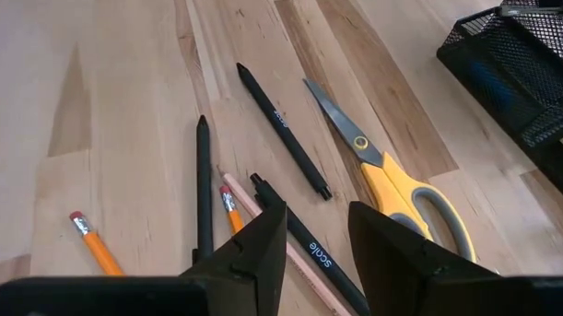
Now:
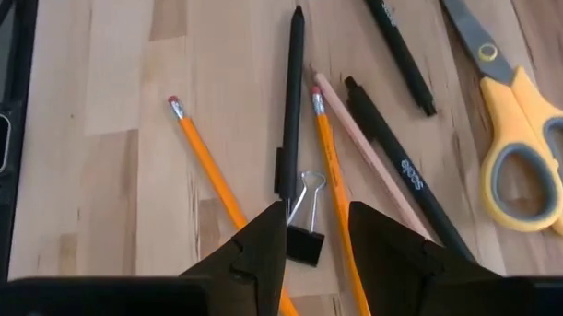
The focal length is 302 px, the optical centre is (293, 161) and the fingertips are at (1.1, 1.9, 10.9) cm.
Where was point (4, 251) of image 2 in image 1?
out of view
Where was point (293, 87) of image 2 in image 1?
[203, 188]
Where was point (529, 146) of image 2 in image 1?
[404, 214]
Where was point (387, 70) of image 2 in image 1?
[286, 164]
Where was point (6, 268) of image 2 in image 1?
out of view
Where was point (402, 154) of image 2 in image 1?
[309, 237]
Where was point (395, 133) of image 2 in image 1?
[301, 219]
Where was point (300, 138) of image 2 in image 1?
[215, 236]
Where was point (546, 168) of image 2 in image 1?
[420, 229]
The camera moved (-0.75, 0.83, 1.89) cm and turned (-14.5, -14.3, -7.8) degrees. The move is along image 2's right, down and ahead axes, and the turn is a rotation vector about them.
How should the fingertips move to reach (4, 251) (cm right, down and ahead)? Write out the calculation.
Same point in image 1: out of view, so can't triangulate
Estimated depth ≈ 20.3 cm
Right of the camera ≈ -19.7 cm
Down from the camera ≈ 6.1 cm
From the fingertips = (right, down, depth) - fingertips = (-19.7, 6.1, 20.3) - (1.1, 1.9, 10.9) = (-20.8, 4.2, 9.4) cm
Would closing now pinch that exact spot? no
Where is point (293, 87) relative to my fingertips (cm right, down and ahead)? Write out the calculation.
Same point in image 1: (203, 188)
Lens distortion: small, but the parallax is too slight for a reliable depth
Estimated depth ≈ 19.2 cm
Right of the camera = (x - centre x) · depth / focal length = (293 - 293) · 19.2 / 302 = 0.0 cm
Down from the camera = (y - centre y) · depth / focal length = (87 - 161) · 19.2 / 302 = -4.7 cm
From the fingertips = (right, down, depth) - fingertips = (0.0, -4.7, 19.2) - (1.1, 1.9, 10.9) = (-1.1, -6.6, 8.3) cm
Would closing now pinch that exact spot? no
